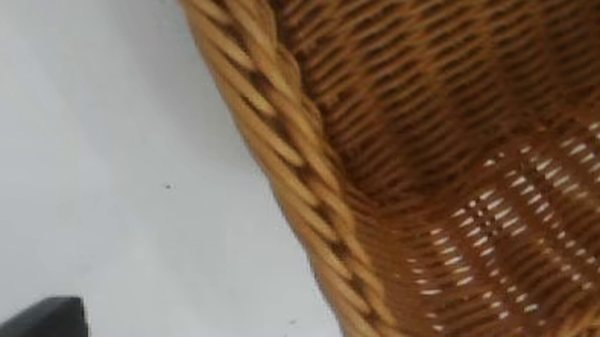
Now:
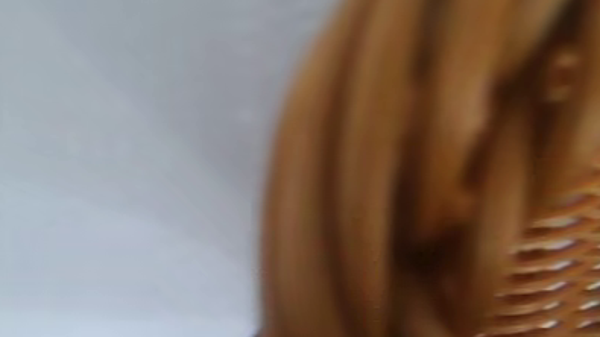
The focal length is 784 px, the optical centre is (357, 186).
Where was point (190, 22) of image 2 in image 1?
out of view
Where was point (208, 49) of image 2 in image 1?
out of view
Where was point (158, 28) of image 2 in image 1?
out of view
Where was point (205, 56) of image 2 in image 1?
out of view
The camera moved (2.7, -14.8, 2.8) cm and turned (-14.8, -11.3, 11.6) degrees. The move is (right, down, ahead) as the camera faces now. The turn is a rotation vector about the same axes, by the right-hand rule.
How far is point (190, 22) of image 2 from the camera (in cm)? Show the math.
Same point in image 1: out of view, so can't triangulate
Estimated depth ≈ 17.0 cm
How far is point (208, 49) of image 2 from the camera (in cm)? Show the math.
Same point in image 1: out of view, so can't triangulate
Estimated depth ≈ 17.3 cm
